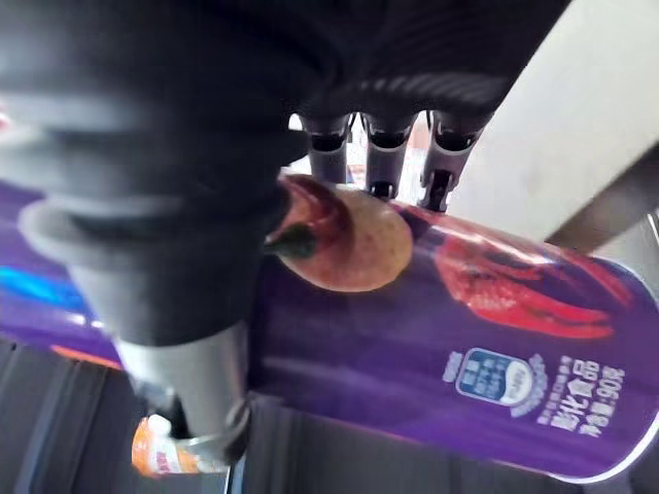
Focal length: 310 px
pixel <198, 404>/pixel <400, 251> farther from lens = Pixel <400, 251>.
sensor-to-pixel <529, 57> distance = 2.5 inches.
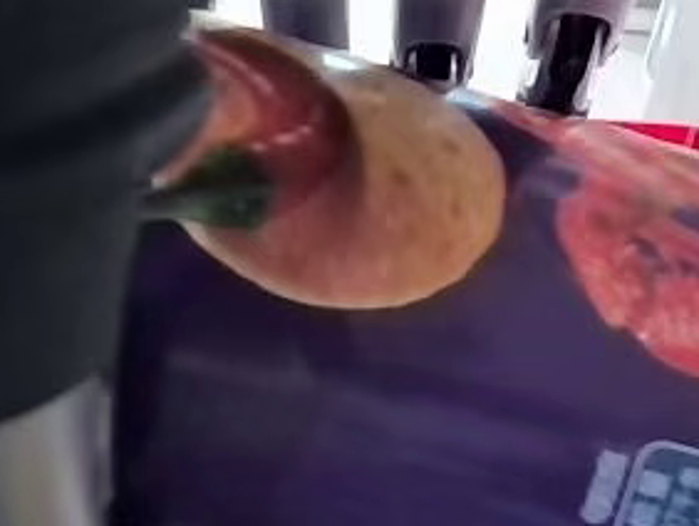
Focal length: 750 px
sensor-to-can @ <680, 450> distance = 3.8 inches.
